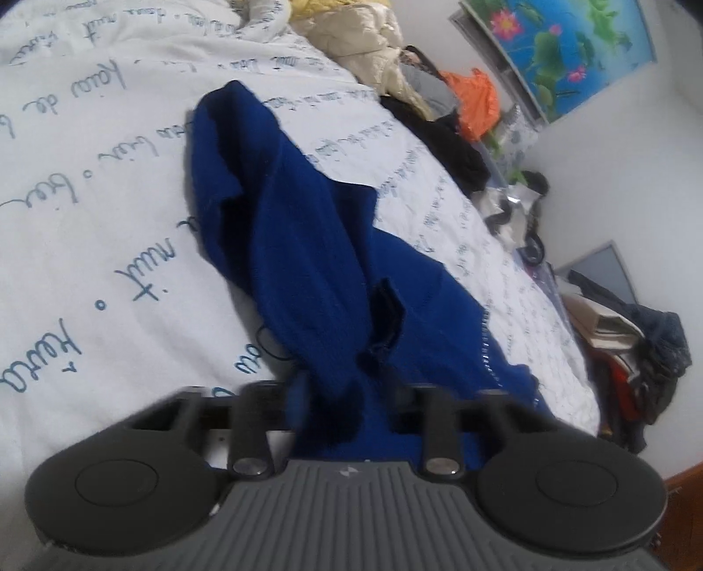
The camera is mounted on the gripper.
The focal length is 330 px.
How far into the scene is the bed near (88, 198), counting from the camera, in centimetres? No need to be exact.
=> 12 cm
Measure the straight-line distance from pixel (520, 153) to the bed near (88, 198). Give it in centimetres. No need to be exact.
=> 259 cm
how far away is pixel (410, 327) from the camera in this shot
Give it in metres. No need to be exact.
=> 0.22 m
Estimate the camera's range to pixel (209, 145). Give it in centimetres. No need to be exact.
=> 17 cm
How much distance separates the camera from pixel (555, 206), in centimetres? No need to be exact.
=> 232 cm
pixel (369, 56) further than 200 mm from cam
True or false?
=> true
